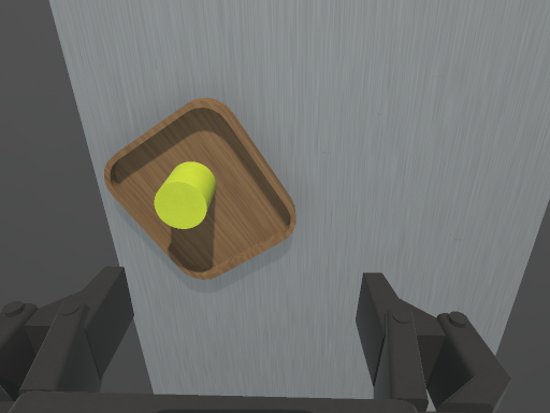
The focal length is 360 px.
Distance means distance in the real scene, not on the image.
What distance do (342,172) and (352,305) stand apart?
4.44 inches

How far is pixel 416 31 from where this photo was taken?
7.68 inches

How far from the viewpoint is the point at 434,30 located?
0.639ft

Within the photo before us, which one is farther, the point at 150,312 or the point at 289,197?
the point at 150,312

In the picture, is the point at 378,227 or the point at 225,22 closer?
the point at 225,22

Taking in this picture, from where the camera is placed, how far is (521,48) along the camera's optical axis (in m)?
0.199

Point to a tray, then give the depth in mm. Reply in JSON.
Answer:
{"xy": [237, 200], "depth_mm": 237}

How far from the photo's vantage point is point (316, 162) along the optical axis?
229 mm

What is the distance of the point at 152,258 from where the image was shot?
0.858 ft

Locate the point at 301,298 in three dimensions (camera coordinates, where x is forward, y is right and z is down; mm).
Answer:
(277, 20, 71)

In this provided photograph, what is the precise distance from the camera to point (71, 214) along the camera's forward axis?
0.807 ft

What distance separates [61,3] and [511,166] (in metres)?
0.281

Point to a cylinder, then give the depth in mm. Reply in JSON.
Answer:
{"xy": [185, 196], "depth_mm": 199}

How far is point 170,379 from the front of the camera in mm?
319

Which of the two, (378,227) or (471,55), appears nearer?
(471,55)

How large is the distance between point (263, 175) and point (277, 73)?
6.2 centimetres

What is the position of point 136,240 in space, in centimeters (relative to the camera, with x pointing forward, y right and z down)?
(25.5, -9.9, 2.4)

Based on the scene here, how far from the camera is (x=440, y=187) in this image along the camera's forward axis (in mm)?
236

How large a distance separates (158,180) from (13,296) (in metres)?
0.162
